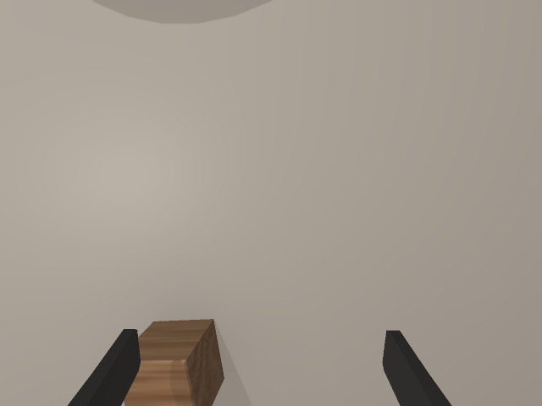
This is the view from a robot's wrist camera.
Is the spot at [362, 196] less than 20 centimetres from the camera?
yep
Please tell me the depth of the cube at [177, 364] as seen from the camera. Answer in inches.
4.0 inches
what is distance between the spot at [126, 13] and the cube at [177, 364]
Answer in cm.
11.9 centimetres
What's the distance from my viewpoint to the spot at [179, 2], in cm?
10.8 centimetres
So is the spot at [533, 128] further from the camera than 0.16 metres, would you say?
nope
